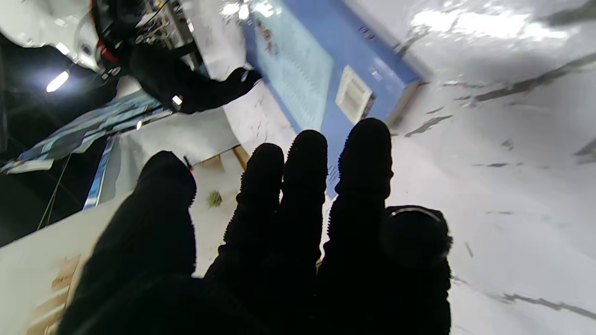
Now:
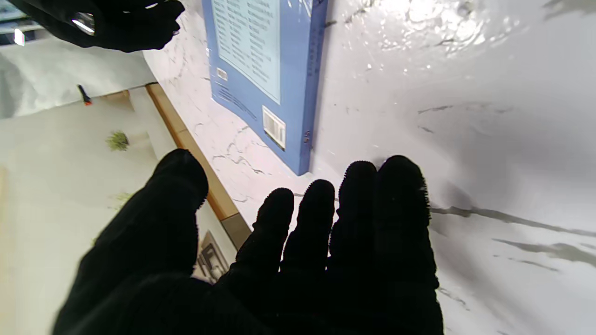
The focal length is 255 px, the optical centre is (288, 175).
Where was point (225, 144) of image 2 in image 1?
hidden
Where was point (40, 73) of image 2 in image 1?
[155, 147]
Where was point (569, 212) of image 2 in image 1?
out of view
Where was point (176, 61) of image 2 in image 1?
[259, 135]
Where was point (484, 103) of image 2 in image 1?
[540, 214]
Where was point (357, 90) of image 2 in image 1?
[422, 184]
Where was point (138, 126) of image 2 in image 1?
[228, 185]
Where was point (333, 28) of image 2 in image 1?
[393, 137]
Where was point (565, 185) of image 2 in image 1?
out of view
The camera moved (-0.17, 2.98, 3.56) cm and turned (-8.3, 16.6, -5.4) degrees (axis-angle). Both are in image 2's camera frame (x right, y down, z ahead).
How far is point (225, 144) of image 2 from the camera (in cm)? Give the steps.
Match in image 1: hidden, so can't triangulate
Depth by eye ≈ 38.2 cm
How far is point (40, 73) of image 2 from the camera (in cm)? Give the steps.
Match in image 1: (155, 147)
Lens distortion: small
With the camera's turn undone = (155, 147) rotated by (8.3, -16.6, 5.4) degrees = (39, 77)
Disparity in y = 77 − 73 = 4 px, too small to triangulate
Depth by eye ≈ 196.5 cm
